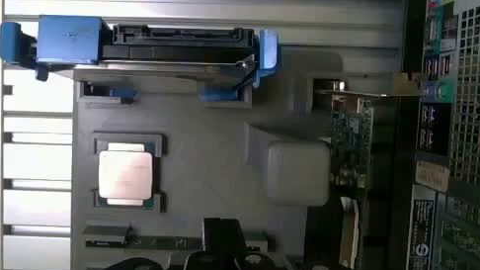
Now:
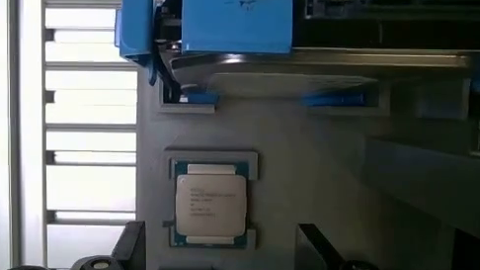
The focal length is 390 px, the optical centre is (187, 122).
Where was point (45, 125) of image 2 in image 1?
[4, 112]
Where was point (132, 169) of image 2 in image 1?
[70, 147]
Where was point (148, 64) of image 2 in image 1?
[34, 68]
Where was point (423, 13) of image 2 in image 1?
[179, 41]
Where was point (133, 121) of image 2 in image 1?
[71, 109]
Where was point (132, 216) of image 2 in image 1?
[69, 183]
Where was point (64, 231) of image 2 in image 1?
[18, 196]
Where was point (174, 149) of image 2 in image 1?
[99, 132]
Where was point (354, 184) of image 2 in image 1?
[239, 161]
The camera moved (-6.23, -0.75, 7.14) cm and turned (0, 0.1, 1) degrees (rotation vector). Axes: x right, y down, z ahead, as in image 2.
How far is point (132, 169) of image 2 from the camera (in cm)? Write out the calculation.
Match in image 1: (70, 147)
Lens distortion: small
Without the rotation = (70, 147) rotated by (0, -0.1, -1) degrees = (70, 149)
Parallax in x = 70 − 132 = -62 px
Pixels from centre = 70 − 187 = -117 px
Depth = (focal length × move right − pixels from centre × move ahead) / parallax = (390 × (-6.23) − (-117) × 7.14) / (-62) = (-2429.7 − (-835.38)) / (-62) = -1594.32 / (-62) = 25.7 cm
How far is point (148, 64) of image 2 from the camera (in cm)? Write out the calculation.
Match in image 1: (34, 68)
Lens distortion: small
Without the rotation = (34, 68) rotated by (0, -0.1, -1) degrees = (32, 71)
Parallax in x = 32 − 148 = -116 px
Pixels from centre = 32 − 187 = -155 px
Depth = (focal length × move right − pixels from centre × move ahead) / parallax = (390 × (-6.23) − (-155) × 7.14) / (-116) = (-2429.7 − (-1106.7)) / (-116) = -1323 / (-116) = 11.4 cm
